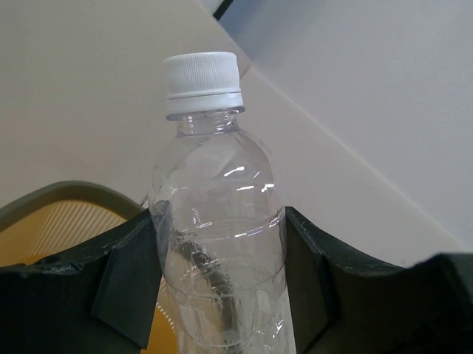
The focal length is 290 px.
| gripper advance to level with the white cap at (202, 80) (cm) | 1 |
